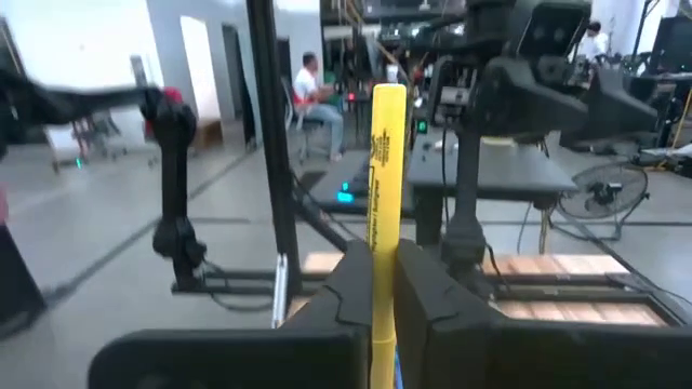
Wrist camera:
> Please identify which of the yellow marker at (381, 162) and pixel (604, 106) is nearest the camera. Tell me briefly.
The nearer one is the yellow marker at (381, 162).
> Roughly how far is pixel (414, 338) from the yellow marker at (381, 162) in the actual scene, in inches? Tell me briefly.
Looks like 1.7 in.
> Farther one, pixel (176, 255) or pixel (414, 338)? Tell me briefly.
Pixel (176, 255) is further away.
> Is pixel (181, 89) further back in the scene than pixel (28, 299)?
Yep.
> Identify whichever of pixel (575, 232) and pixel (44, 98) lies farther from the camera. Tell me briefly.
Pixel (575, 232) is the more distant one.
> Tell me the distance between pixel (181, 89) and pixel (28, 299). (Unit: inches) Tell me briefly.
Roughly 165.1 in.
